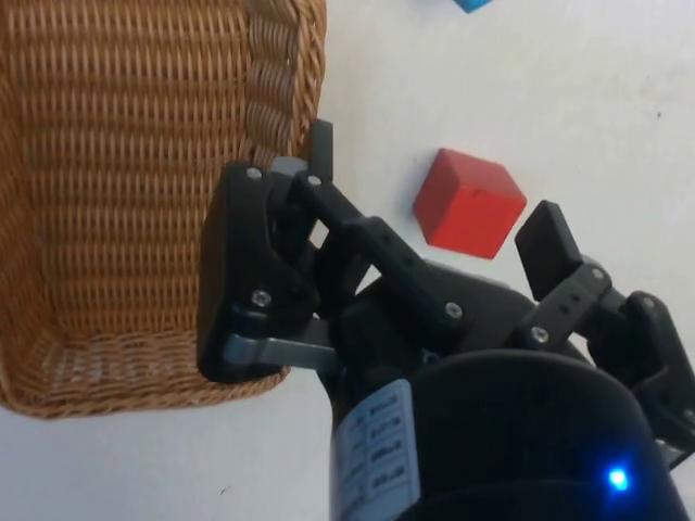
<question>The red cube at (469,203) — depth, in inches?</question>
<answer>16.2 inches or so.</answer>
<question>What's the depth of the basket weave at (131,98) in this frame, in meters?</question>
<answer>It's roughly 0.379 meters from the lens.</answer>
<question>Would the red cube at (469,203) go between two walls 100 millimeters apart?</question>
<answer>Yes.</answer>
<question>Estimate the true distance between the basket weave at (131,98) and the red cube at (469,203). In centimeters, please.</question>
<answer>Around 20.9 centimeters.</answer>
